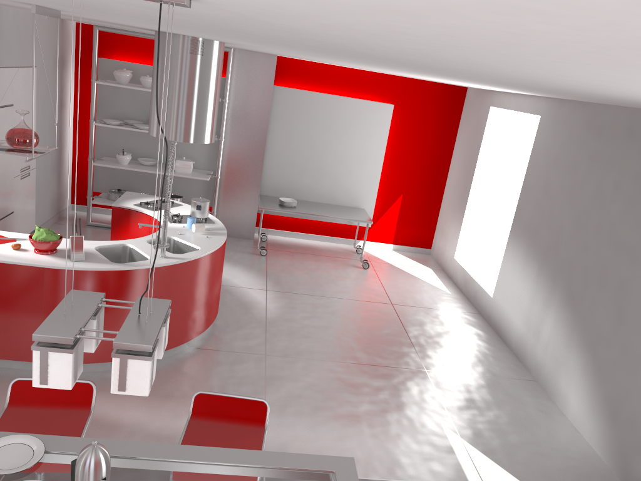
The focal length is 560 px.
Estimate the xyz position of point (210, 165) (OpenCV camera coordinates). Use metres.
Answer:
(-1.55, -1.06, 7.81)

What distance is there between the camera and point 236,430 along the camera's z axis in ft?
9.00

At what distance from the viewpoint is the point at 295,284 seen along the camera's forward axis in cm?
674

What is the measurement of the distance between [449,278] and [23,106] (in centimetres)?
575

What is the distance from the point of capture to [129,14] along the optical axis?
275 centimetres

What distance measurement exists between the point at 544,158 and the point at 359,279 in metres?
2.73

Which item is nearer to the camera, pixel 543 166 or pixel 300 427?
pixel 300 427

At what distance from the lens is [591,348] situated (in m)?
4.57

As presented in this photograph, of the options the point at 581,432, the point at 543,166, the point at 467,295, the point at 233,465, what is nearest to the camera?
the point at 233,465

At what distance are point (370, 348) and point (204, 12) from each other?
13.7 feet

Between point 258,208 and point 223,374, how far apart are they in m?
3.11

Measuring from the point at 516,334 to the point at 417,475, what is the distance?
2.56 meters

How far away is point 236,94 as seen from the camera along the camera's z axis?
24.6 ft

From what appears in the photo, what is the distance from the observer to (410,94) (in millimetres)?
8056

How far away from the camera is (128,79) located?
23.0 feet

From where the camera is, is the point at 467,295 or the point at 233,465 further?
the point at 467,295

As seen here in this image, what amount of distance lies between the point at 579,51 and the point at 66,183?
25.7ft

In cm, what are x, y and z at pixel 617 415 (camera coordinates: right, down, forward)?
(223, 131, 416)

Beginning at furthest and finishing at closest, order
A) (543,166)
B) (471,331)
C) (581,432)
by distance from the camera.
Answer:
(471,331)
(543,166)
(581,432)

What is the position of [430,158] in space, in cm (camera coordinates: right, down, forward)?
(166, -123, 836)

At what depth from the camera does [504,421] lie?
4566 mm

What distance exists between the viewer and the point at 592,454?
14.2ft
